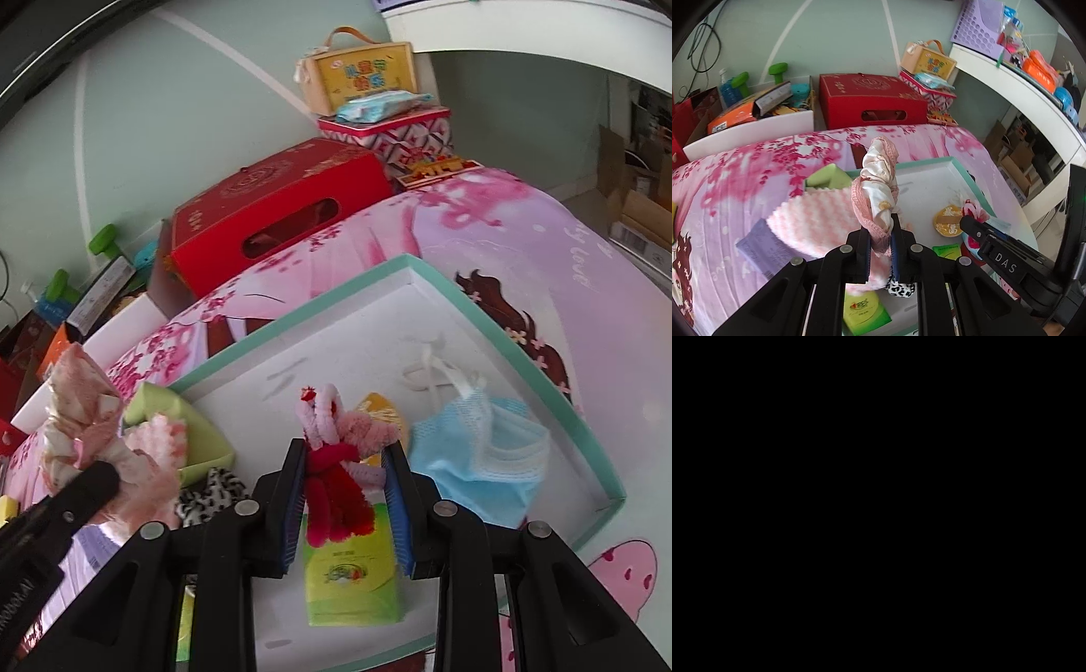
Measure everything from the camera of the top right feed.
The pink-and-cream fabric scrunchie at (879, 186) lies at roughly 108mm from the camera.
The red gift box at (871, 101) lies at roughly 405mm from the camera.
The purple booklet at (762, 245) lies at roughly 150mm from the camera.
